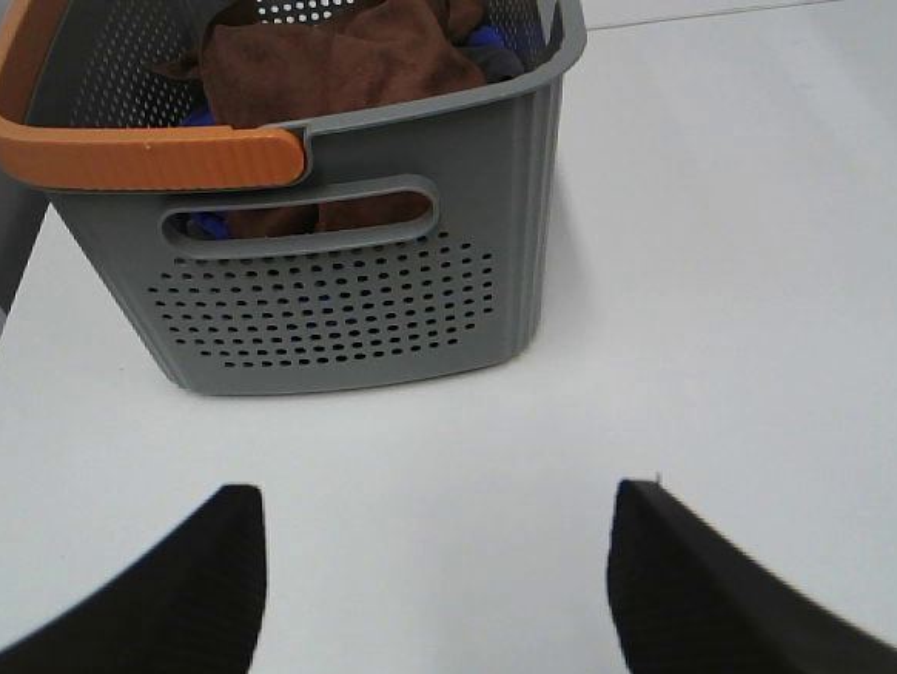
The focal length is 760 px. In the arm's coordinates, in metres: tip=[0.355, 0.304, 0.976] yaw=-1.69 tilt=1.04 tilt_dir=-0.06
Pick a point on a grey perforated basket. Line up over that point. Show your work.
Grey perforated basket: at (347, 309)
Spot straight below the gripper: below the picture
Offset right in the picture ≈ -0.057 m
Offset up in the picture ≈ 0.200 m
Picture right, in the arm's axes = (cos(yaw), sin(yaw)) = (cos(-1.69), sin(-1.69)) = (-0.119, -0.993)
Picture up, in the arm's axes = (-sin(yaw), cos(yaw)) = (0.993, -0.119)
Move = offset right * picture right + offset up * picture up = -0.057 * (-0.119, -0.993) + 0.200 * (0.993, -0.119) = (0.205, 0.033) m
New position = tip + move = (0.355, 0.304) + (0.205, 0.033) = (0.560, 0.337) m
Distance to move = sqrt(0.205^2 + 0.033^2) = 0.208 m
Already lined up (within 0.02 m)? 0.208 >= 0.02, so no
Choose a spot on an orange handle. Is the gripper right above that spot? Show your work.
Orange handle: at (131, 155)
Spot straight below the gripper: below the picture
Offset right in the picture ≈ -0.122 m
Offset up in the picture ≈ 0.188 m
Picture right, in the arm's axes = (cos(yaw), sin(yaw)) = (cos(-1.69), sin(-1.69)) = (-0.119, -0.993)
Picture up, in the arm's axes = (-sin(yaw), cos(yaw)) = (0.993, -0.119)
Move = offset right * picture right + offset up * picture up = -0.122 * (-0.119, -0.993) + 0.188 * (0.993, -0.119) = (0.201, 0.099) m
New position = tip + move = (0.355, 0.304) + (0.201, 0.099) = (0.556, 0.403) m
Distance to move = sqrt(0.201^2 + 0.099^2) = 0.224 m
Lined up (within 0.02 m)? 0.224 >= 0.02, so no
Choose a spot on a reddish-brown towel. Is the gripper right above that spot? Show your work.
Reddish-brown towel: at (338, 64)
Spot straight below the gripper: below the picture
Offset right in the picture ≈ -0.062 m
Offset up in the picture ≈ 0.322 m
Picture right, in the arm's axes = (cos(yaw), sin(yaw)) = (cos(-1.69), sin(-1.69)) = (-0.119, -0.993)
Picture up, in the arm's axes = (-sin(yaw), cos(yaw)) = (0.993, -0.119)
Move = offset right * picture right + offset up * picture up = -0.062 * (-0.119, -0.993) + 0.322 * (0.993, -0.119) = (0.327, 0.023) m
New position = tip + move = (0.355, 0.304) + (0.327, 0.023) = (0.682, 0.327) m
Distance to move = sqrt(0.327^2 + 0.023^2) = 0.328 m
Lined up (within 0.02 m)? 0.328 >= 0.02, so no
